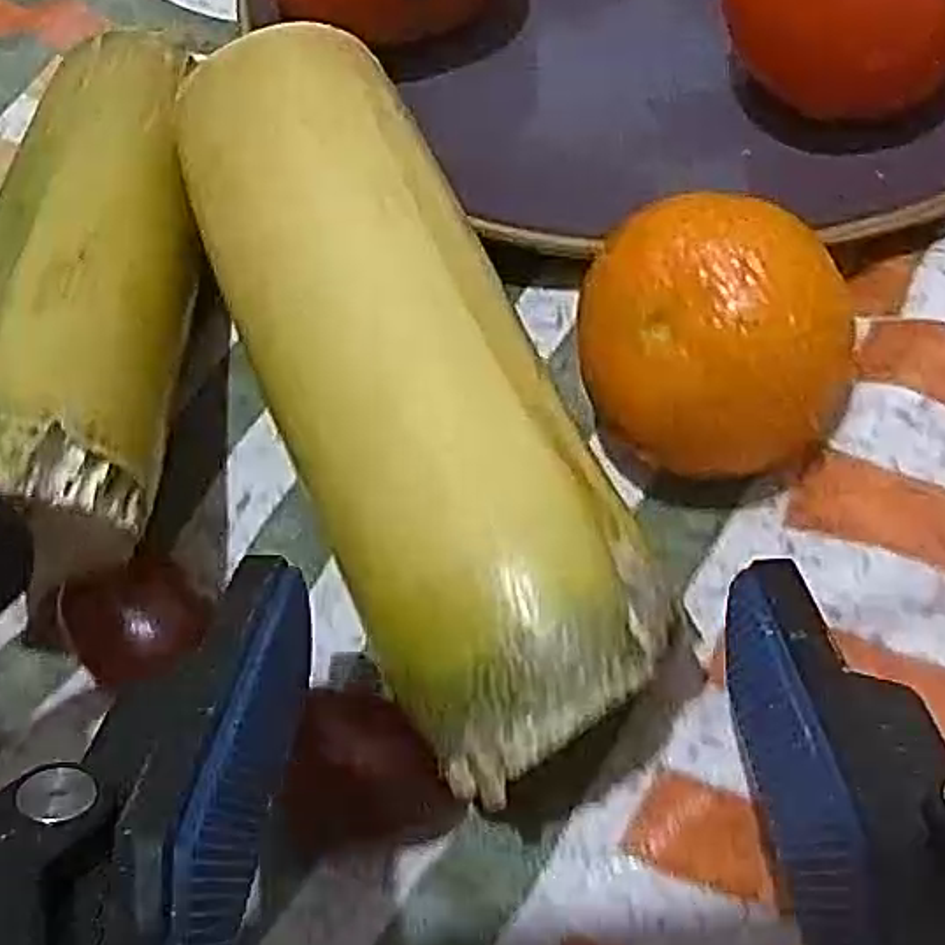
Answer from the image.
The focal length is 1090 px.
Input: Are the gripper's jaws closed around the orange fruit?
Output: No, they are open
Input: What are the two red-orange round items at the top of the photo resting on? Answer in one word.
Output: Plate
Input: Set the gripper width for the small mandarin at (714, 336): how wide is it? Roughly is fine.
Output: 0.04 m.
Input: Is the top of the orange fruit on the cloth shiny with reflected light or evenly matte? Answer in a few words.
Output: Shiny with reflected light
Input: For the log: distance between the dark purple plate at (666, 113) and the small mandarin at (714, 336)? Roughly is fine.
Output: 0.08 m.
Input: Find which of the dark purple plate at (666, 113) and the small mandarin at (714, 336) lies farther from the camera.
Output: The dark purple plate.
